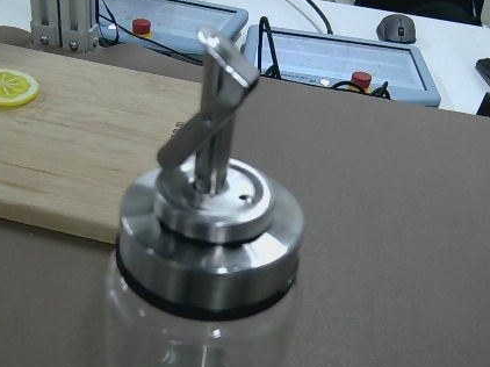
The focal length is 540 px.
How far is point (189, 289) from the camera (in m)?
0.13
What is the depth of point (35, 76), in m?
0.52
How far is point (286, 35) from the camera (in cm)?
92.4
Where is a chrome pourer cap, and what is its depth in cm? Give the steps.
Position in the image: (209, 234)
Edge pixels: (158, 156), (303, 223)
Apparent size = sqrt((303 - 158)^2 + (223 - 156)^2) = 160 px
Actual size ≈ 4.3 cm
Depth = focal length * actual size / apparent size = 540 * 4.3 / 160 = 14.5 cm
